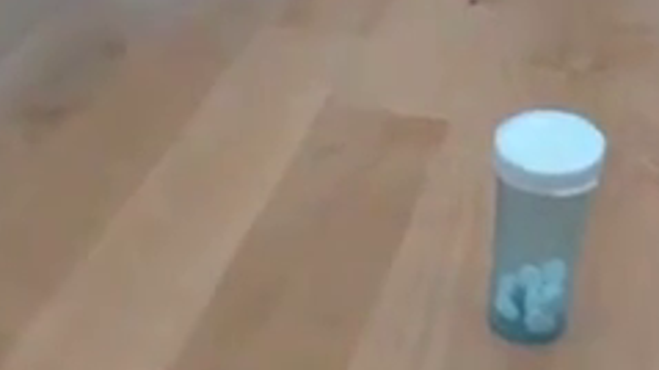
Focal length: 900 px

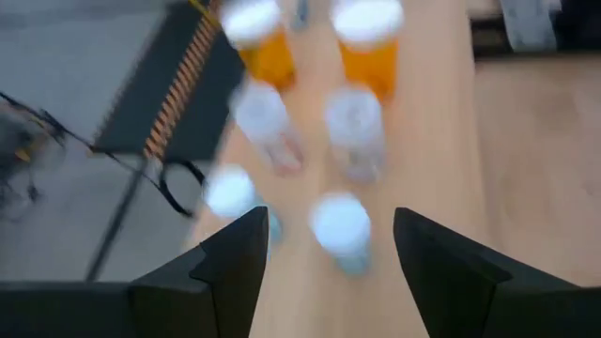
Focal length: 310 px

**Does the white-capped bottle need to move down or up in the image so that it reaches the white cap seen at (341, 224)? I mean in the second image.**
Down

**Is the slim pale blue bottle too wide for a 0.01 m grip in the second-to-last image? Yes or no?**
Yes

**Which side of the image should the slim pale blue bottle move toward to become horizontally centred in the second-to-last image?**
Left

